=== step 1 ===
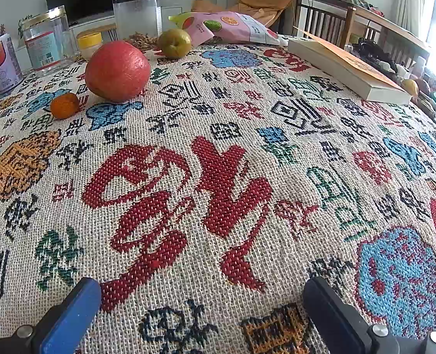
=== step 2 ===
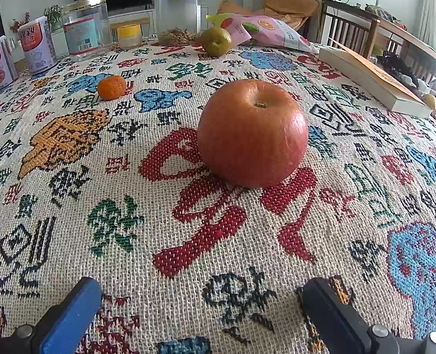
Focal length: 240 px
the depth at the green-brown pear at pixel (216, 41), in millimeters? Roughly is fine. 316 mm
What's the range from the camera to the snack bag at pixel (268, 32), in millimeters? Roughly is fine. 376 mm
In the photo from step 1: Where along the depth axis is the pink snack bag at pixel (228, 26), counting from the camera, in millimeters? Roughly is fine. 359 mm
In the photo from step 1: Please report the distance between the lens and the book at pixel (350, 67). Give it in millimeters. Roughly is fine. 290 mm
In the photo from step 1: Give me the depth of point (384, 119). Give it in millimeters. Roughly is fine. 246 mm
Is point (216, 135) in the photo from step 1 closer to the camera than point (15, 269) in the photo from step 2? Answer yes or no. no
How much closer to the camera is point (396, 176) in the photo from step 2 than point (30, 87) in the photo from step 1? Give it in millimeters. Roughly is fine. 126 mm
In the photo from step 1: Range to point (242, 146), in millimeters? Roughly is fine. 177 mm
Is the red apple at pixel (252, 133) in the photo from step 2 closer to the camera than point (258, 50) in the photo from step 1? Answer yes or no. yes
